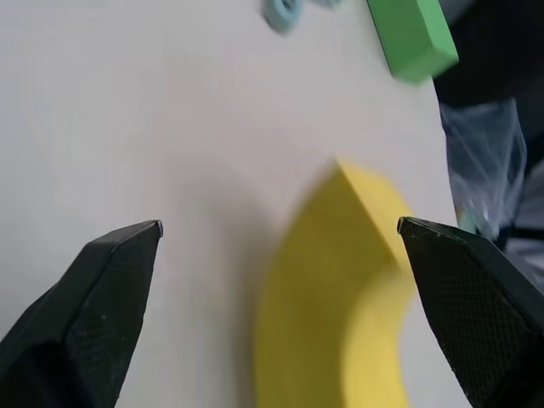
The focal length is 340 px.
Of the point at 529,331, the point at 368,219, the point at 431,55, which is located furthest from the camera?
the point at 431,55

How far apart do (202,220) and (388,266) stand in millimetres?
92

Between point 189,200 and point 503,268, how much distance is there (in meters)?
0.132

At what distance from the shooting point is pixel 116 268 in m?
0.070

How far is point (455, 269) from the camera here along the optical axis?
74mm

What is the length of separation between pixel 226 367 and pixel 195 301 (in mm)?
32

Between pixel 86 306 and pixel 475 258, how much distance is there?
0.248ft

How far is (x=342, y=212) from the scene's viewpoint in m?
0.127

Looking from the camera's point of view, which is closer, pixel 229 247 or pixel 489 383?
pixel 489 383

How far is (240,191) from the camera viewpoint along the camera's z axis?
18.5 cm

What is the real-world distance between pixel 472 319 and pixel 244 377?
112 millimetres

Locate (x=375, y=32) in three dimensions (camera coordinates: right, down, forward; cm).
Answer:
(13.1, -20.8, 40.6)

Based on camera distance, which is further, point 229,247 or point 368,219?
point 229,247

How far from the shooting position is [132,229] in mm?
91

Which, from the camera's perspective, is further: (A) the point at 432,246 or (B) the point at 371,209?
(B) the point at 371,209

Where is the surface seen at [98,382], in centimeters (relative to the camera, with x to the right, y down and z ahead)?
(-3.2, 3.4, 6.3)

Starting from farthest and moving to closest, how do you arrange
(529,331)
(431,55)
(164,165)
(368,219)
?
(431,55), (164,165), (368,219), (529,331)

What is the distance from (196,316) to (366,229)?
8.3 centimetres

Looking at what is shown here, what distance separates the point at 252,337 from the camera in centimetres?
15.9

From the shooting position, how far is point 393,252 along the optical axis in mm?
111

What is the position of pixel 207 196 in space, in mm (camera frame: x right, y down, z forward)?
(-31, -3, 172)

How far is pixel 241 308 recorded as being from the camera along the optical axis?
0.161m

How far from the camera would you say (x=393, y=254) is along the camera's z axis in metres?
0.111
